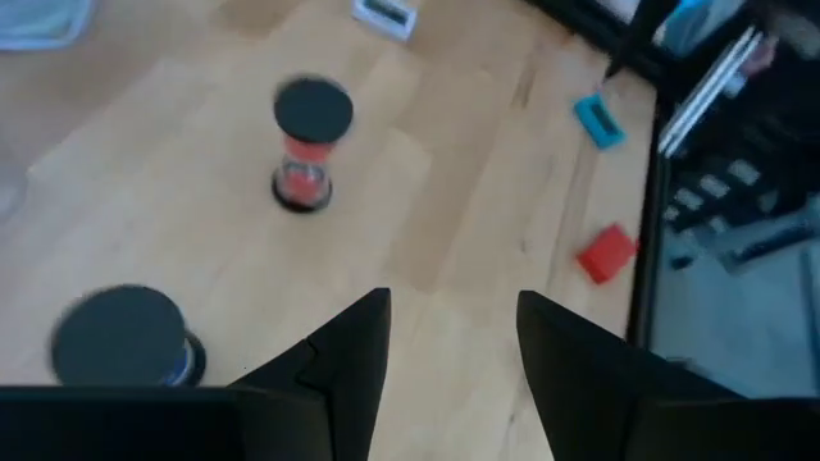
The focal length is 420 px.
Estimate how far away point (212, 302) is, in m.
0.274
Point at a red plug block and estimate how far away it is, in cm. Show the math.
Pixel: (605, 256)
Edges: (594, 241), (621, 268)
Size in pixels = sqrt((621 - 594)^2 + (268 - 241)^2) = 38 px
Real size ≈ 3.6 cm
Distance from the camera = focal length * real size / size in pixels = 420 * 3.6 / 38 = 39.8 cm
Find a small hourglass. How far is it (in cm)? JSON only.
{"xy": [311, 104], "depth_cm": 24.2}
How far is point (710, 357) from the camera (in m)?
1.626
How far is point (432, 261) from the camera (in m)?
0.344
